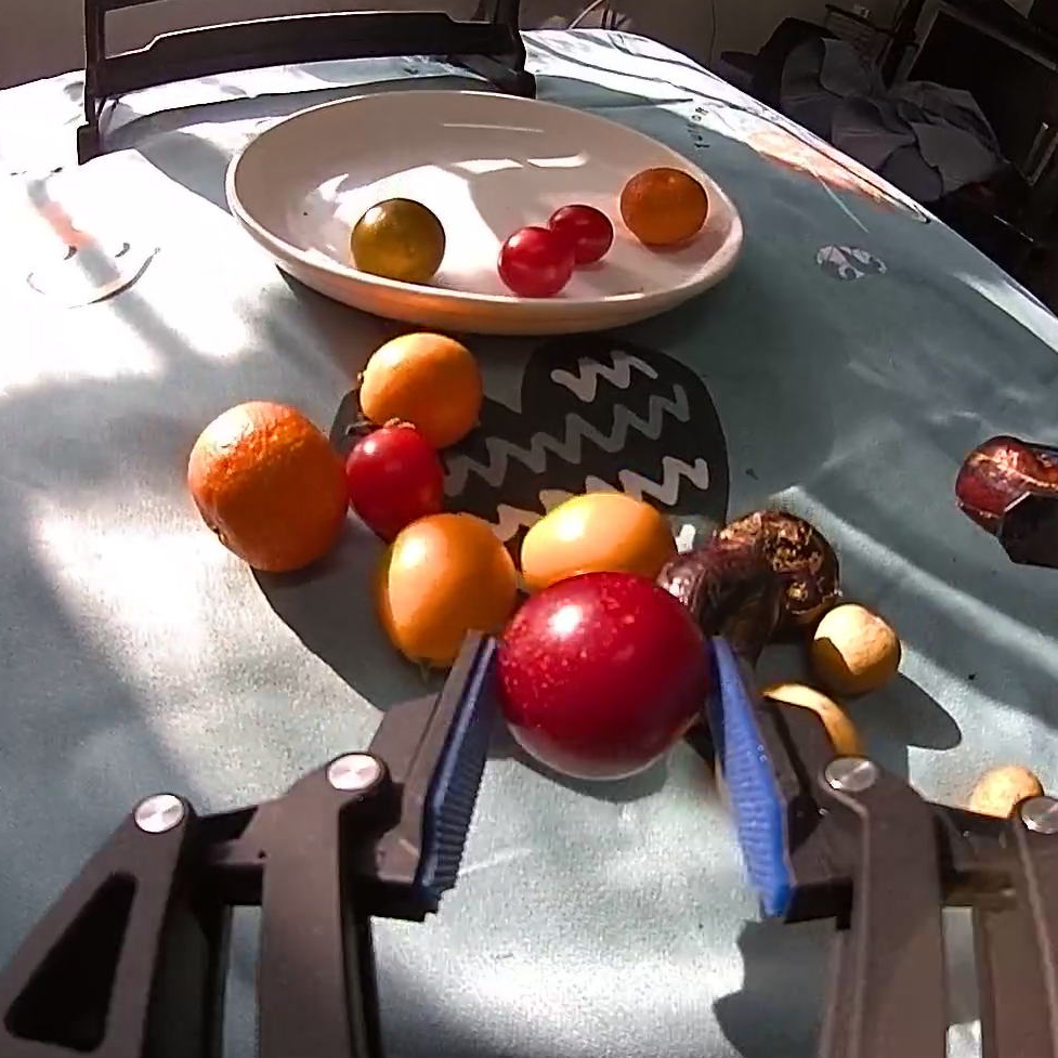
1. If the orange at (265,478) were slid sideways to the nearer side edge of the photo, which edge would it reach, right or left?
Left
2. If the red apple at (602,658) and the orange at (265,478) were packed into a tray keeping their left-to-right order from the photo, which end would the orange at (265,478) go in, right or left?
Left
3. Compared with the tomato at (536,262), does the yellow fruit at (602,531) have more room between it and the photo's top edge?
Yes
